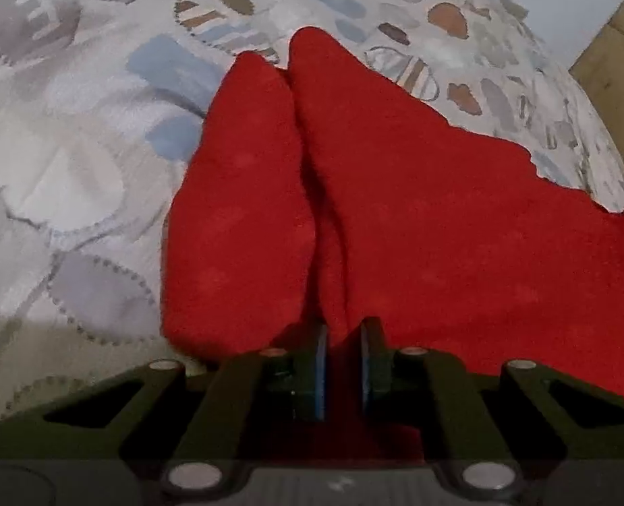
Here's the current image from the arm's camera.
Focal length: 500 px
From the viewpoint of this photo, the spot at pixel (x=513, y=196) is 11.9 in away.
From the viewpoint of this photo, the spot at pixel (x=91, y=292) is 6.4 in away.
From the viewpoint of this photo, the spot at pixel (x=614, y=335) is 9.9 in away.
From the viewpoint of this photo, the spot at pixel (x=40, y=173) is 7.0 in away.
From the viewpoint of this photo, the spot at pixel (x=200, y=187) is 7.6 in away.
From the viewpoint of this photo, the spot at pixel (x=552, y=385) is 3.5 in away.
